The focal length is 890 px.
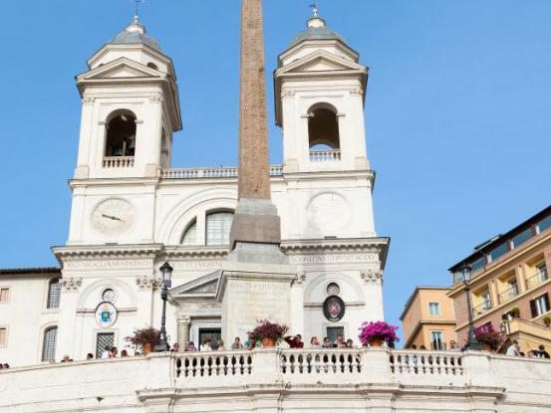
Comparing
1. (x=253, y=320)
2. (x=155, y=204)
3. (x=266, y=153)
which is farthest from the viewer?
(x=155, y=204)

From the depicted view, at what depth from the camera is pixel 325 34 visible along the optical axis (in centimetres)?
5018

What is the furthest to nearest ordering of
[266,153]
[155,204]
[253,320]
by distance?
[155,204] → [266,153] → [253,320]

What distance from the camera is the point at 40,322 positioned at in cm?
4543

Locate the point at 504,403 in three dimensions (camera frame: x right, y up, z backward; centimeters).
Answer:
(580, -499, -2226)

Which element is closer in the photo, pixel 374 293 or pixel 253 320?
pixel 253 320

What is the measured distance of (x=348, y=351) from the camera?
21.9m

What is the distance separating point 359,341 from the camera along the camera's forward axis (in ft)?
97.9

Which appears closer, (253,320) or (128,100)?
(253,320)

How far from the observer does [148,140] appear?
46278 millimetres

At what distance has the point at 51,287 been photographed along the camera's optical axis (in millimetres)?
46480

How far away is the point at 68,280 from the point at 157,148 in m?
8.90

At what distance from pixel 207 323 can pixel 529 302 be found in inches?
955

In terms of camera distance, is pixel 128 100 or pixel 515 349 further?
pixel 128 100

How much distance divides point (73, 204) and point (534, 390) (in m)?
27.4

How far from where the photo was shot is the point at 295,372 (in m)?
21.5

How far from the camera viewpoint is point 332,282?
4137 centimetres

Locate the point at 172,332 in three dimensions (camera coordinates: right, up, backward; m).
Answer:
(-4.52, -5.57, -38.65)

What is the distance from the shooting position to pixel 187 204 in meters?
44.3

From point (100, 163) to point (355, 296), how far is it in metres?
14.9

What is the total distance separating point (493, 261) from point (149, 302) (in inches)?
1066

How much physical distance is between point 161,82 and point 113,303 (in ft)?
43.4

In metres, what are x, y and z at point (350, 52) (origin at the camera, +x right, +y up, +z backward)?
(4.13, 8.52, -49.76)
